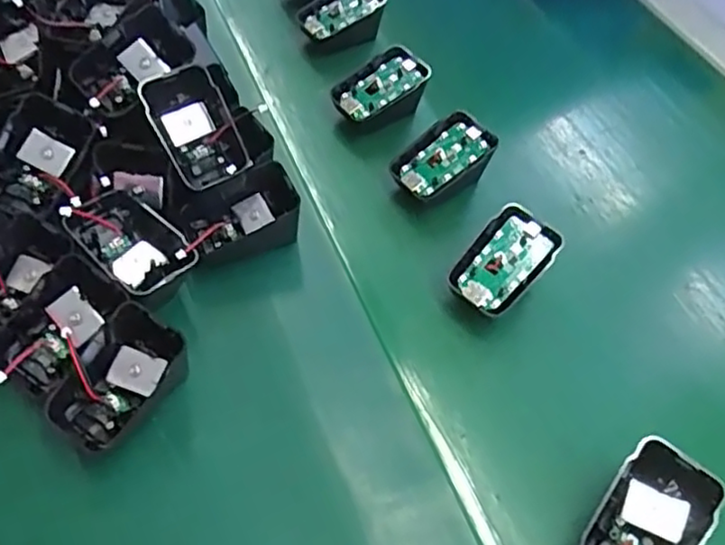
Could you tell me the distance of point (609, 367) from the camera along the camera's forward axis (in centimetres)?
49.6

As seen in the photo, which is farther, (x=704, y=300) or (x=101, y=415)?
(x=704, y=300)

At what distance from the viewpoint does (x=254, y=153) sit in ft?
1.348

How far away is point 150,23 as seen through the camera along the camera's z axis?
40.1cm

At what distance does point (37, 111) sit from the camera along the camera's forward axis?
1.253 feet

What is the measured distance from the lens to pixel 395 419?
14.00 inches

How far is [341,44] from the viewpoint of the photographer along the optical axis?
0.557m

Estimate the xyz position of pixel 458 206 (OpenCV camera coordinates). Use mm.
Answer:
(68, -47, 467)

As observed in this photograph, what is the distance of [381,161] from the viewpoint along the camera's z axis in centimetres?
48.7

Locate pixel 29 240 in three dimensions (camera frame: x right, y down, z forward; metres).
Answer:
(-0.183, -0.018, 0.362)

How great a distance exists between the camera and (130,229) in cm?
37.4

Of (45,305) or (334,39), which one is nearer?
(45,305)

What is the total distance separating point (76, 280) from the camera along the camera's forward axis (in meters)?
0.344

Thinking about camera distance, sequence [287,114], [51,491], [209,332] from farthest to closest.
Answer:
[287,114]
[209,332]
[51,491]

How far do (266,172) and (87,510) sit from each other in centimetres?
20.8

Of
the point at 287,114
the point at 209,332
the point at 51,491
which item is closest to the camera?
the point at 51,491

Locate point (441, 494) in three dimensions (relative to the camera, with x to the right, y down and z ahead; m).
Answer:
(0.039, 0.110, 0.328)

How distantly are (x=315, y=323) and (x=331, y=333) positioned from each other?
1.1 cm

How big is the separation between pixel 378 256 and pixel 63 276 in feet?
0.630

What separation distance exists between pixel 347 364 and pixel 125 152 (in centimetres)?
17.2

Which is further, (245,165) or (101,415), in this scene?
(245,165)

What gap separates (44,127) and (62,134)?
0.033ft

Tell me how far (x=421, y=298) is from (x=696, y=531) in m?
0.194
